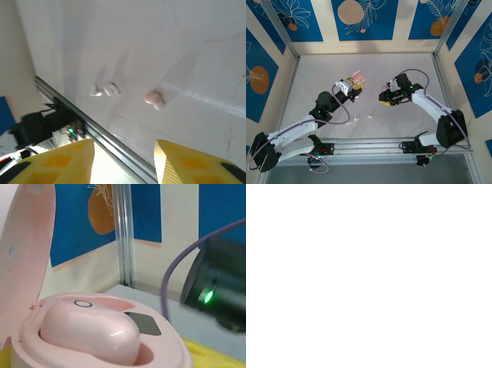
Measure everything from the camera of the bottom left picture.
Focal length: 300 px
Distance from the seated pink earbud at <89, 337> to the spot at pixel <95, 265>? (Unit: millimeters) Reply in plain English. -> Taking depth into account, the spot at pixel <95, 265> and the seated pink earbud at <89, 337> are 817 millimetres apart.
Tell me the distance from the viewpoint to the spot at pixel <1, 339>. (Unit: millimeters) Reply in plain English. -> The spot at pixel <1, 339> is at a depth of 64 millimetres.
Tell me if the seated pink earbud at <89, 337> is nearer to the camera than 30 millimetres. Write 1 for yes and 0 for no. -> 0
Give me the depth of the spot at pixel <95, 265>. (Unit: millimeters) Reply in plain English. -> In this image, the depth of the spot at pixel <95, 265> is roughly 873 millimetres.
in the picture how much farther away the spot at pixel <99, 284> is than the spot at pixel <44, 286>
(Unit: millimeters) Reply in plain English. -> The distance from the camera to the spot at pixel <99, 284> exceeds that to the spot at pixel <44, 286> by 164 millimetres.
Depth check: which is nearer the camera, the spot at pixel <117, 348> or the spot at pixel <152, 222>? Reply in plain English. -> In the depth comparison of the spot at pixel <117, 348> and the spot at pixel <152, 222>, the closer one is the spot at pixel <117, 348>.
